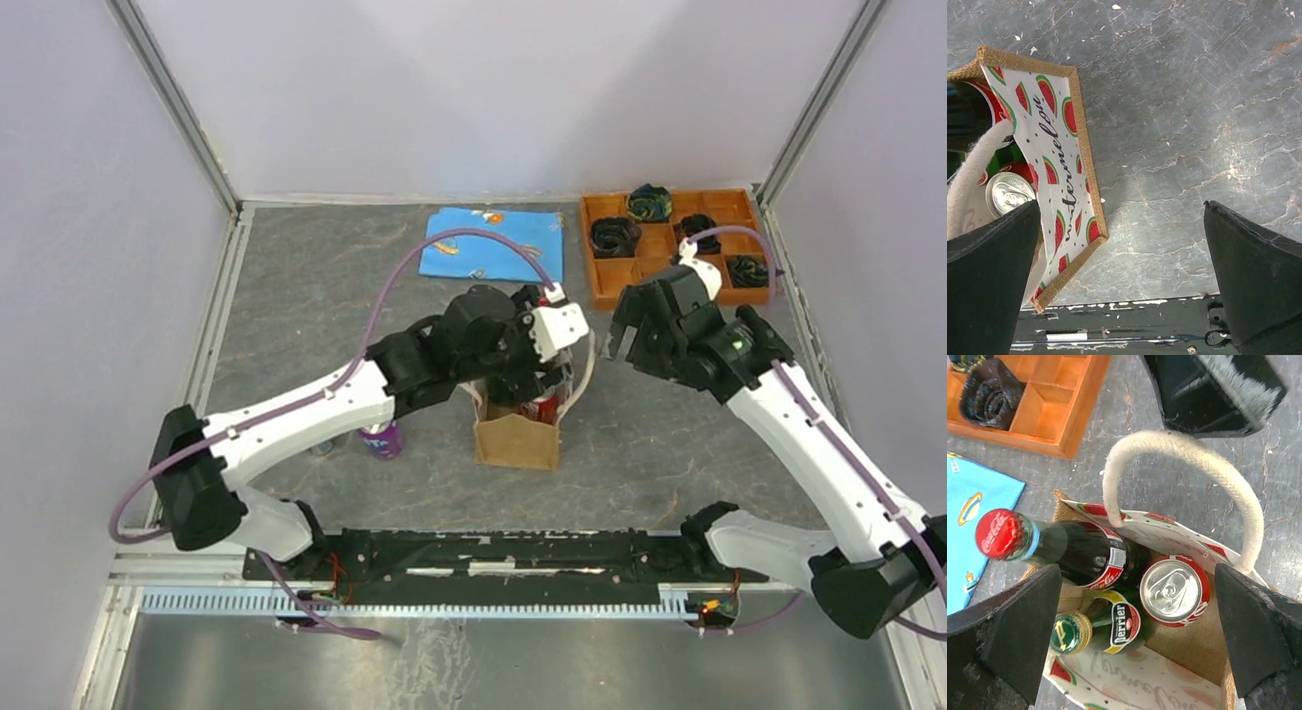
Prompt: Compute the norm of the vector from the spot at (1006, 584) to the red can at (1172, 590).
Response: approx. 28.8 cm

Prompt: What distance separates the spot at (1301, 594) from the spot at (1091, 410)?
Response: approx. 38.3 cm

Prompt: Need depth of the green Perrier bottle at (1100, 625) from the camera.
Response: approx. 22.5 cm

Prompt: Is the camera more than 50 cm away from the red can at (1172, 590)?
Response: no

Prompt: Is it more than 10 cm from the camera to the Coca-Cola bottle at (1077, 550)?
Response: yes

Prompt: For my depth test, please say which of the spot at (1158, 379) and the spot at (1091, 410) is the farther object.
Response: the spot at (1091, 410)

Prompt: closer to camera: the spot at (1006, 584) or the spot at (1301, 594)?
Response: the spot at (1301, 594)

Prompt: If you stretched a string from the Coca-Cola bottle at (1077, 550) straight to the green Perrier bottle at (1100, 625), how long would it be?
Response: approx. 6.4 cm

